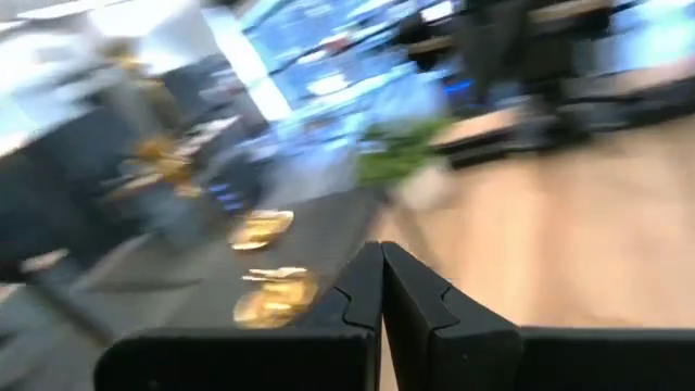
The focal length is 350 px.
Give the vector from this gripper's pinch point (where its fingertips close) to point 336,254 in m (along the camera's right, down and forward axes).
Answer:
(-0.022, 0.031, 0.205)

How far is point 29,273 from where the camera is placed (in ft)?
7.914

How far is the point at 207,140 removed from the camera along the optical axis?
11.326 feet

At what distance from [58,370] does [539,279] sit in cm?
325.5

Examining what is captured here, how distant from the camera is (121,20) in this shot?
3.183 meters

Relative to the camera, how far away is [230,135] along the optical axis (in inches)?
141.19

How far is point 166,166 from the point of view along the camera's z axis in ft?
10.733

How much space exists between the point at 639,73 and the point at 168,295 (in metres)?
2.941

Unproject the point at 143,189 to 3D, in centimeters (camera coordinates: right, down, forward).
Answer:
(-190.8, -8.9, 323.5)

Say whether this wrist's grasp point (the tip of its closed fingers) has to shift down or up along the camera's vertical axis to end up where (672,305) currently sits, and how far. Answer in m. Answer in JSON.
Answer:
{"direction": "down", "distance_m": 0.065}

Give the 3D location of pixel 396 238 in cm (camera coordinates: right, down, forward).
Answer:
(7.1, 5.9, 53.3)

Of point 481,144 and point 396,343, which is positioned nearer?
point 396,343

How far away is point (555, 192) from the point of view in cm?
44.4

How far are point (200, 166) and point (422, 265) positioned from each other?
367.1 centimetres

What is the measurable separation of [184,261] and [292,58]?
230.4 cm

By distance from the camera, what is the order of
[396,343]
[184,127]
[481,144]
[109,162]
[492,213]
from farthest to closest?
[184,127], [109,162], [481,144], [492,213], [396,343]

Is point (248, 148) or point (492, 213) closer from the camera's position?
point (492, 213)

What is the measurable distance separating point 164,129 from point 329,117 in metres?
1.629

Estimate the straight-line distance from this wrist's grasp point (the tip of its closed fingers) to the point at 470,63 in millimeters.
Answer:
270

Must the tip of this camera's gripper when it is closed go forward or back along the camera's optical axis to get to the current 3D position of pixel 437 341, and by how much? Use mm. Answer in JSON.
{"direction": "back", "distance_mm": 54}

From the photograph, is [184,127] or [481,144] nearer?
[481,144]

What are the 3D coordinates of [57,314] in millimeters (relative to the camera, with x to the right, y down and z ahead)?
(-1993, 785, 2367)

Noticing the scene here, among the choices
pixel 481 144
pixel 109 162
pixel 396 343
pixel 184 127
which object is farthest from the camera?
pixel 184 127

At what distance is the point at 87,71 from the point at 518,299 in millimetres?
3911

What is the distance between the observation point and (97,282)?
3.215 m

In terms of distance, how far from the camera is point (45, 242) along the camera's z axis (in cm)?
299.3

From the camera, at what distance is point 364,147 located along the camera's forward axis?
0.536 meters
